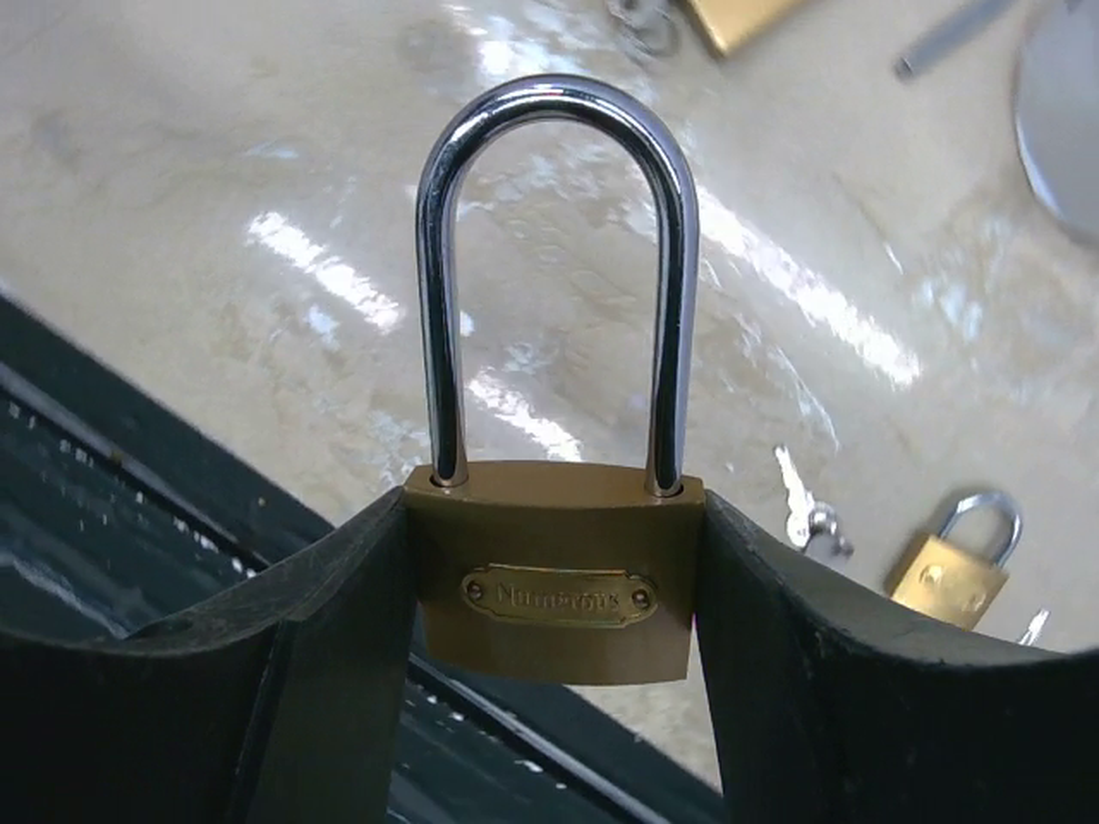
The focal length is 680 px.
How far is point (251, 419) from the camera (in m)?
0.29
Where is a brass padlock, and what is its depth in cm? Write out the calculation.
Position in the image: (555, 567)
Edges: (553, 76), (553, 680)
Apparent span = 680 - 76 = 604 px
Physical span ≈ 10.9 cm
Distance = focal length * physical span / apparent span = 680 * 10.9 / 604 = 12.3 cm
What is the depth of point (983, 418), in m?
0.26
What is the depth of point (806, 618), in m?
0.08
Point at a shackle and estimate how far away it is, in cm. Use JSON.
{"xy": [589, 102], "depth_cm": 9.5}
